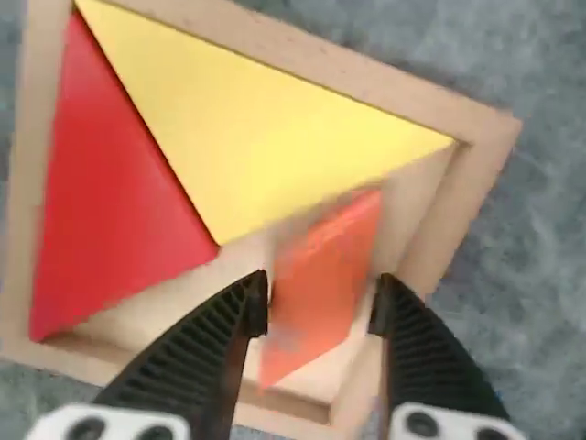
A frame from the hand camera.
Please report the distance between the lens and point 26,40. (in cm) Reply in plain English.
From the viewpoint of this photo, point 26,40 is 10.0 cm away.
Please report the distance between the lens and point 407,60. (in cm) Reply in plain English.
From the viewpoint of this photo, point 407,60 is 10.5 cm away.
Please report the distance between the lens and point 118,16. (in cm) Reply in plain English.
From the viewpoint of this photo, point 118,16 is 9.7 cm away.
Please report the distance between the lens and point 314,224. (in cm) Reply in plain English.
From the viewpoint of this photo, point 314,224 is 11.8 cm away.
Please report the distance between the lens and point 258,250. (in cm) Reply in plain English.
From the viewpoint of this photo, point 258,250 is 12.2 cm away.
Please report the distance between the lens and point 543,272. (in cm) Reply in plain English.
From the viewpoint of this photo, point 543,272 is 12.3 cm away.
